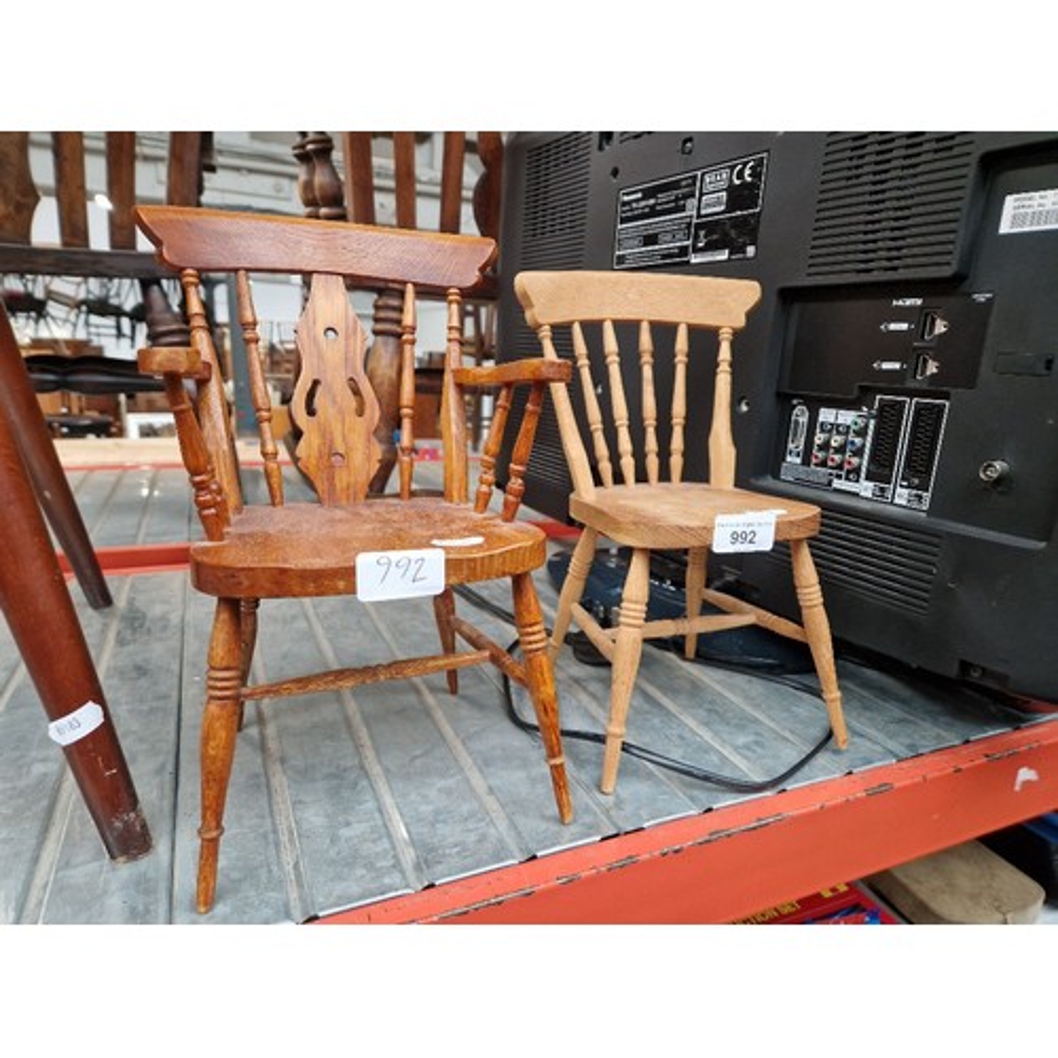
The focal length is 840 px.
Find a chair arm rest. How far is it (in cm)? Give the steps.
Location: (517, 373)
Edges: (453, 377), (572, 369)
Span in the image = √((572 − 453)² + (377 − 369)²) = 119 px
Physical span ≈ 5.6 cm
Depth = focal length × physical span ÷ span in the image = 840 × 5.6 ÷ 119 = 39.5 cm
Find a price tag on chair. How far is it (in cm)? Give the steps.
Location: (398, 574)
Edges: (356, 578), (443, 568)
Span in the image = √((443 − 356)² + (578 − 568)²) = 88 px
Physical span ≈ 3.6 cm
Depth = focal length × physical span ÷ span in the image = 840 × 3.6 ÷ 88 = 34.4 cm
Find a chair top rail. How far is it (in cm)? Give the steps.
Location: (314, 248)
Edges: (140, 227), (487, 261)
Span in the image = √((487 − 140)² + (261 − 227)²) = 349 px
Physical span ≈ 18.8 cm
Depth = focal length × physical span ÷ span in the image = 840 × 18.8 ÷ 349 = 45.2 cm
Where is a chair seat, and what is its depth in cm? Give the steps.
Location: (352, 532)
Edges: (191, 557), (542, 532)
Span in the image = √((542 − 191)² + (557 − 532)²) = 352 px
Physical span ≈ 15.7 cm
Depth = focal length × physical span ÷ span in the image = 840 × 15.7 ÷ 352 = 37.5 cm
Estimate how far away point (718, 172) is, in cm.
54.3
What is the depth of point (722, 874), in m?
0.391
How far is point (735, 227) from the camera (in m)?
0.540
